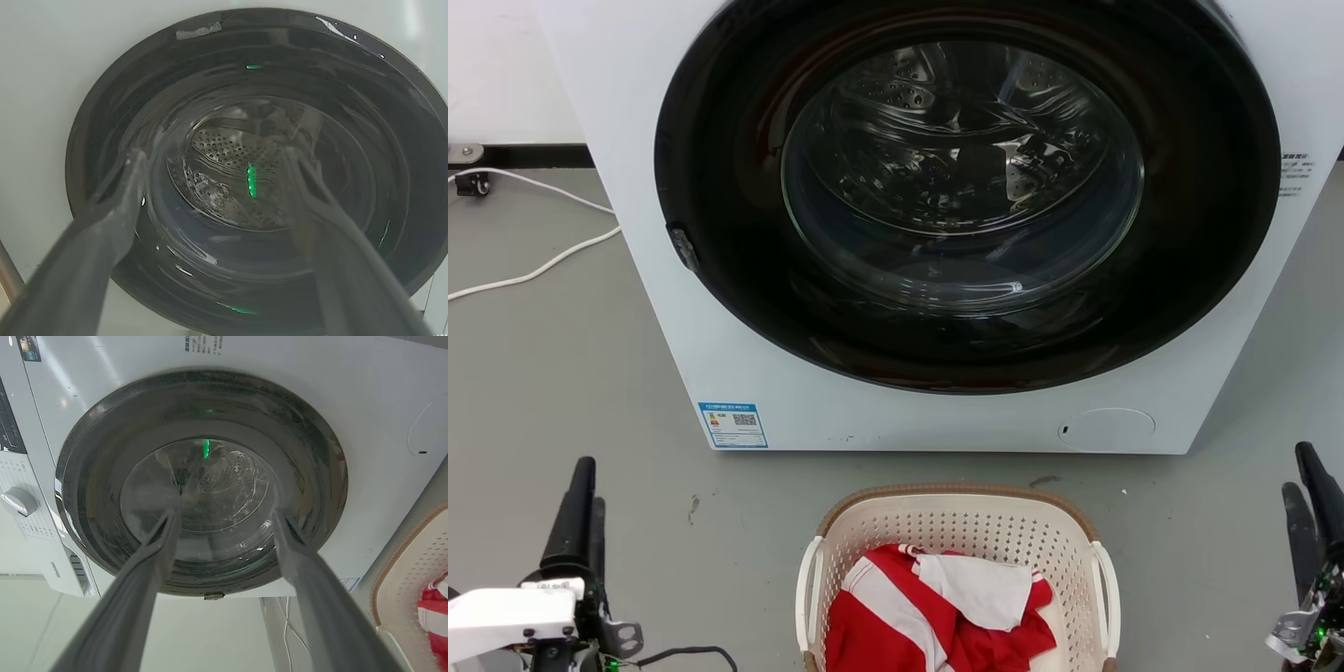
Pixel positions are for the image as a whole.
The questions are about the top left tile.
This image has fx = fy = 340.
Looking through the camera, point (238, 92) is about 37 centimeters away.
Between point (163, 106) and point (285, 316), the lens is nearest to point (163, 106).
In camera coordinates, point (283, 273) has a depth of 55 centimeters.
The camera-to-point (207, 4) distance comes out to 35 centimeters.
